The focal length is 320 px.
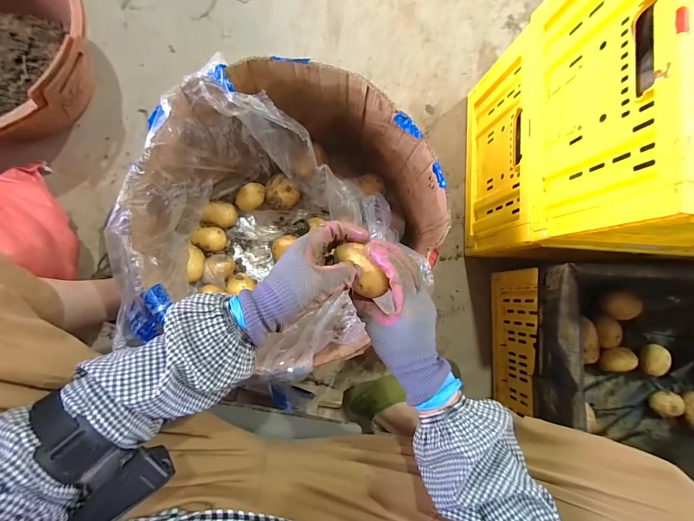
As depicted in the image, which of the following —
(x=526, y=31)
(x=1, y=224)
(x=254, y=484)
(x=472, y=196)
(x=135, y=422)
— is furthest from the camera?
(x=472, y=196)

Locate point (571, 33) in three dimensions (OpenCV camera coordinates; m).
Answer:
(0.331, -0.335, 0.469)

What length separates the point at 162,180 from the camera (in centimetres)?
44.8

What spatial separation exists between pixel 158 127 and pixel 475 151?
63.4 cm

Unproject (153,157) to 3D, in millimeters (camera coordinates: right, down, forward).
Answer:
(-262, -140, 432)

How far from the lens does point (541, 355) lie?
0.571 m

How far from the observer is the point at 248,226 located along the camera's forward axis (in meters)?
0.663

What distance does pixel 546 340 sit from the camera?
0.561 meters

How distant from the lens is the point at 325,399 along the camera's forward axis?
0.642 meters

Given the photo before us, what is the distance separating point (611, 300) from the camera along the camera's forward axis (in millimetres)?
743

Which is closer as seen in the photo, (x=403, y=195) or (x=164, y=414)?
(x=164, y=414)

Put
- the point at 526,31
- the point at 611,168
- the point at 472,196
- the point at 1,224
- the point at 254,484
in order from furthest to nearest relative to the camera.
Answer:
the point at 472,196
the point at 526,31
the point at 1,224
the point at 611,168
the point at 254,484

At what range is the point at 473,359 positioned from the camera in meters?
0.722

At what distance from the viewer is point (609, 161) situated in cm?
40.3

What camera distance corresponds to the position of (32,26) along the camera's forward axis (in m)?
0.640

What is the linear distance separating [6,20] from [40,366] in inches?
30.69

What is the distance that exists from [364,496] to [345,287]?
0.235 metres

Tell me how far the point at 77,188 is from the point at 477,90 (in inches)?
33.89

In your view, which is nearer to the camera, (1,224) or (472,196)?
(1,224)

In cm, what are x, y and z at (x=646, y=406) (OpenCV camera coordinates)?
(71.2, 34.7, 75.6)

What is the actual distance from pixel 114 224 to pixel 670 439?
3.913 feet

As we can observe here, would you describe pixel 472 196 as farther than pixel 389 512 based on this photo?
Yes

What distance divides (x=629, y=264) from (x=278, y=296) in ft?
2.132
